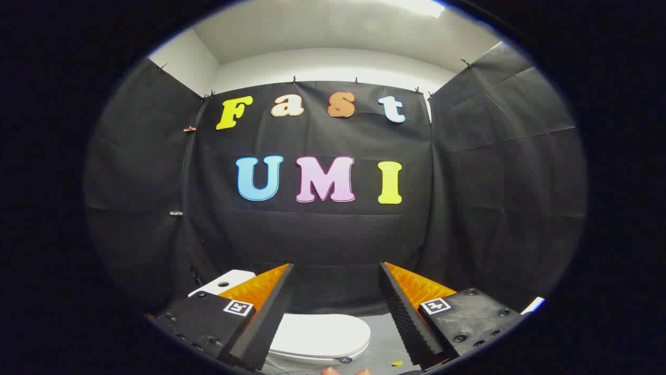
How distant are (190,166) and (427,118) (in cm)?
189.7

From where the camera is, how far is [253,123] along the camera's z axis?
1091 millimetres

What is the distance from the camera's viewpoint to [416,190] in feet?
3.445

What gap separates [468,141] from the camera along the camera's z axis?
74.4cm

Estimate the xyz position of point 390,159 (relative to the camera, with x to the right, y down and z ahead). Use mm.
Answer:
(373, -211, 1077)

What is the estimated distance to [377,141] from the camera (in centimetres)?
109.6

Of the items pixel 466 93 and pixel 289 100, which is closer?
pixel 466 93

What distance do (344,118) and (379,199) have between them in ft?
2.202

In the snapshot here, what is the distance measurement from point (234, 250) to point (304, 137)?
0.989m

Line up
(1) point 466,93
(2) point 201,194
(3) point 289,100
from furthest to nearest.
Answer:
(3) point 289,100 → (2) point 201,194 → (1) point 466,93

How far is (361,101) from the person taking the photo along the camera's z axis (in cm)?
113.6

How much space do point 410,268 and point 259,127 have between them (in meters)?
1.557

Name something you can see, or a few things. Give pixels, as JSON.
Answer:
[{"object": "toilet lid", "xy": [319, 334]}]

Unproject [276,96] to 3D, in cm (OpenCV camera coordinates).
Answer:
(-44.1, -81.3, 113.6)

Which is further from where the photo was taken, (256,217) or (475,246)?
(256,217)

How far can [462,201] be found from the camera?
2.566ft

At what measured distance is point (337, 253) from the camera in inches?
38.68

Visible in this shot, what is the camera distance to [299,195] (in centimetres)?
102.0
